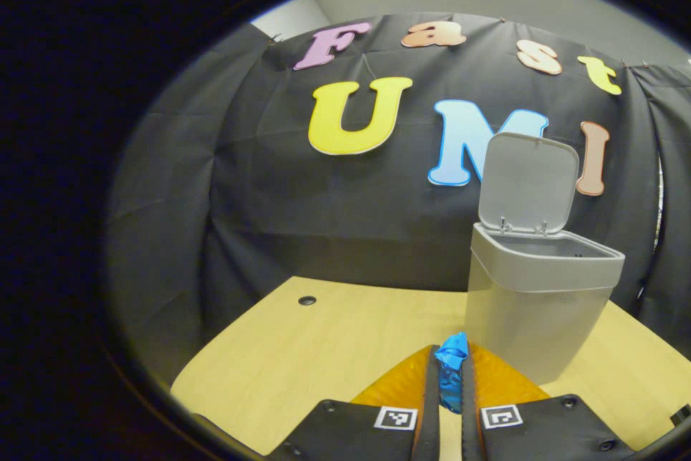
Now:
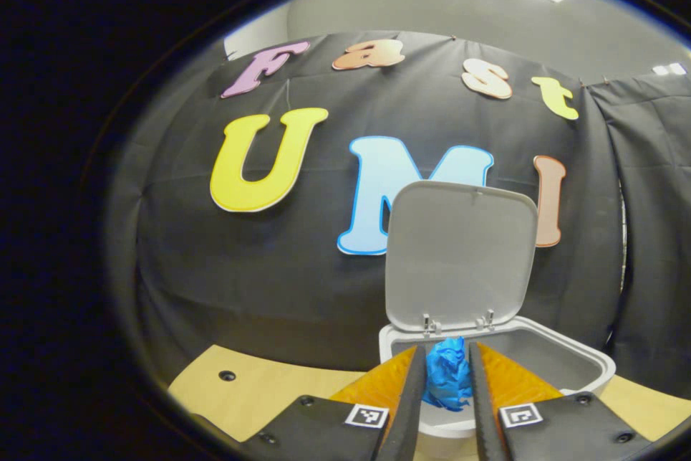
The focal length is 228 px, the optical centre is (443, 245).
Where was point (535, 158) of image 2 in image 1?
[582, 123]
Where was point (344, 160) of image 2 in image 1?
[430, 117]
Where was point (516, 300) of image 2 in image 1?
[563, 217]
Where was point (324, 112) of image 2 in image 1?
[408, 81]
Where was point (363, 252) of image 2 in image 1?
[449, 183]
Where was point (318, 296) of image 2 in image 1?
[408, 220]
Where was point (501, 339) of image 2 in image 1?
[551, 247]
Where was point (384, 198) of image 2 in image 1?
[464, 145]
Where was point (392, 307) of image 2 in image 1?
[481, 211]
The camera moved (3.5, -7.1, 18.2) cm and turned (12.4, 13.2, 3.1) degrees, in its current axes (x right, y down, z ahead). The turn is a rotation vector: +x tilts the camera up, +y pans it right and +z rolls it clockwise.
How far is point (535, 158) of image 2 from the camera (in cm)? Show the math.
In image 1: (582, 123)
Lens distortion: too large to triangulate
Depth by eye ≈ 66.2 cm
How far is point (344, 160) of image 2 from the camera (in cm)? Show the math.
In image 1: (430, 117)
Lens distortion: too large to triangulate
Depth by eye ≈ 49.4 cm
